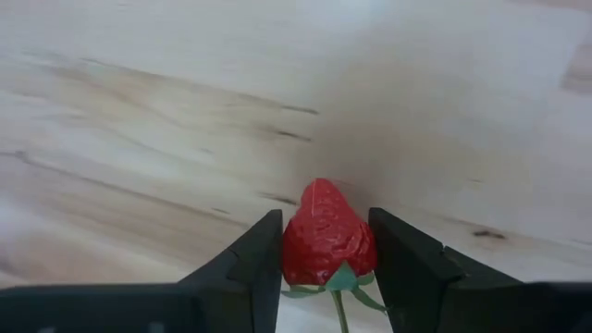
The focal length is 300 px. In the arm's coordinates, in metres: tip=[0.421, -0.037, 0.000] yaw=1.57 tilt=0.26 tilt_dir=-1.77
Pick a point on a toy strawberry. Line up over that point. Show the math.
Toy strawberry: at (329, 245)
Going straight down, the gripper lands at: (326, 219)
Error right in the picture ≈ 0.005 m
Error up in the picture ≈ 0.003 m
Picture right, in the arm's axes = (cos(yaw), sin(yaw)) = (cos(1.57), sin(1.57)) = (0.001, 1.000)
Picture up, in the arm's axes = (-sin(yaw), cos(yaw)) = (-1.000, 0.001)
Move = error right × picture right + error up × picture up = 0.005 × (0.001, 1.000) + 0.003 × (-1.000, 0.001) = (-0.003, 0.005) m
Goal = tip + move = (0.421, -0.037) + (-0.003, 0.005) = (0.418, -0.032) m
Length of the move = √((-0.003)² + 0.005²) = 0.006 m
Lined up already (within 0.02 m)? 0.006 < 0.02, so yes
